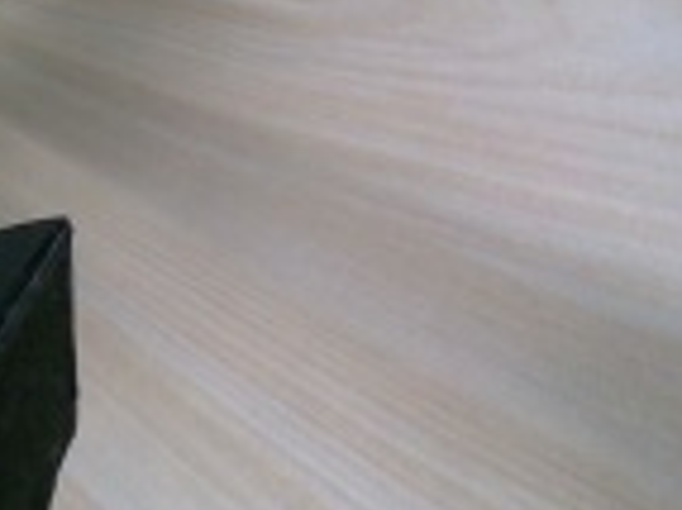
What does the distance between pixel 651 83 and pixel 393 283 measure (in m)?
0.060

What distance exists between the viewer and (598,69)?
0.193 metres

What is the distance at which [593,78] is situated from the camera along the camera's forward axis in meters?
0.192

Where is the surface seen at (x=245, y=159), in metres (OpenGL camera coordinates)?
(-0.022, 0.022, -0.239)

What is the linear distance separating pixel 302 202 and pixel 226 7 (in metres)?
0.072

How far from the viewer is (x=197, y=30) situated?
0.883ft

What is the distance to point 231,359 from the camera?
21.8 centimetres

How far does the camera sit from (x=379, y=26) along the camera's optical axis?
23.1 cm

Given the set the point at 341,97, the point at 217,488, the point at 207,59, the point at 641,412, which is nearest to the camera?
the point at 641,412

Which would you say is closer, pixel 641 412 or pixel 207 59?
pixel 641 412

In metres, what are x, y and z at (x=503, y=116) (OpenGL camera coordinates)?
(0.031, 0.027, -0.201)

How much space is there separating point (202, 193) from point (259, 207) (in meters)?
0.020

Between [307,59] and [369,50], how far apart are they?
0.71 inches

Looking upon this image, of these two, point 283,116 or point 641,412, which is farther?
point 283,116

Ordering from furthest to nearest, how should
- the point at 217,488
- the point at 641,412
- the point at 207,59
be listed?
the point at 207,59
the point at 217,488
the point at 641,412

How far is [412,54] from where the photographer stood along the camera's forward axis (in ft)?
0.726

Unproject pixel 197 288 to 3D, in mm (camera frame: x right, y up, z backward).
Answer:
(-32, -7, -232)

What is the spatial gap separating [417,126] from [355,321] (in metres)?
0.043

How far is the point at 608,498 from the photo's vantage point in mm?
162

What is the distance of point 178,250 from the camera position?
240 millimetres

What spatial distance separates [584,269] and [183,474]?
0.092 m

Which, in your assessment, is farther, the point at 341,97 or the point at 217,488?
the point at 341,97

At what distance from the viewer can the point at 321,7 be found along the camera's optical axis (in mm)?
244
